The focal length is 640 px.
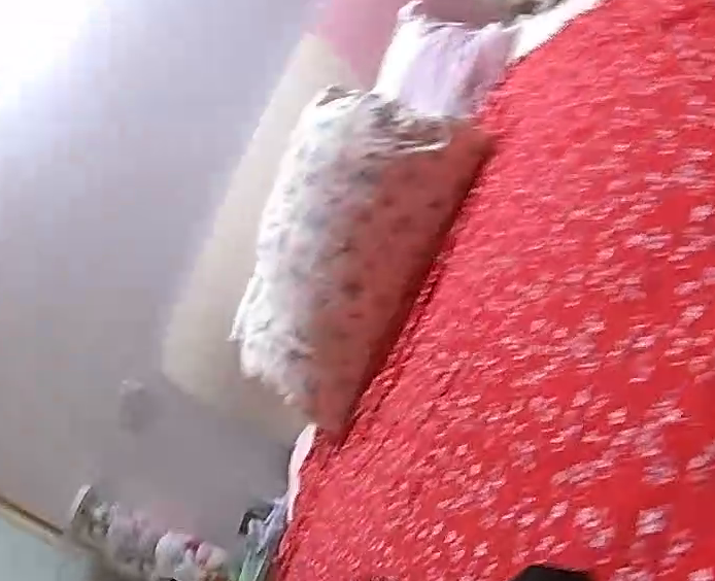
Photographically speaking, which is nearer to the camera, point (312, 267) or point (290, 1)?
point (312, 267)

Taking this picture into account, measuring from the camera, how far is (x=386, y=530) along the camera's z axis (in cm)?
69.0

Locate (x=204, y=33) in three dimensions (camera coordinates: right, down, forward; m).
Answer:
(-0.525, -0.855, 1.950)

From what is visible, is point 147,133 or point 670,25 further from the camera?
point 147,133

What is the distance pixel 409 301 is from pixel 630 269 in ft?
2.86

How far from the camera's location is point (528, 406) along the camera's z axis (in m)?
0.45

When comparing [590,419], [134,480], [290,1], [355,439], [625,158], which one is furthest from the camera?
[134,480]

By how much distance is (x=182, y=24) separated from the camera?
194.9 centimetres

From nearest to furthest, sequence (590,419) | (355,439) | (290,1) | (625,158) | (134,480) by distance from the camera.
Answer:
(590,419)
(625,158)
(355,439)
(290,1)
(134,480)

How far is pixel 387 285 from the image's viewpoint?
124.8 centimetres

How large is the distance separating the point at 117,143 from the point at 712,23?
1979 millimetres

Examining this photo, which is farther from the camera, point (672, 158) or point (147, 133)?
point (147, 133)

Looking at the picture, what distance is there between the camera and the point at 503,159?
40.89 inches

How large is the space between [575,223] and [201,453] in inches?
77.61

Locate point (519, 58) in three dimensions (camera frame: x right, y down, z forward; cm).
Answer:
(37.4, -58.3, 146.1)

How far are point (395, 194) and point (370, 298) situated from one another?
0.689ft

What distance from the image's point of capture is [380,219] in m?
1.22

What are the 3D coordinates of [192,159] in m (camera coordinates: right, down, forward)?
(-0.551, -0.441, 2.033)

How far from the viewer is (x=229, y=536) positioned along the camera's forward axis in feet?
7.51

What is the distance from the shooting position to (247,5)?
191.9 cm

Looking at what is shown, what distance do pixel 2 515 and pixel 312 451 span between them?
5.122 ft

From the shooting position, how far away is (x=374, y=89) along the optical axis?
1814 mm

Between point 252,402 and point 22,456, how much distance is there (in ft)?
3.64
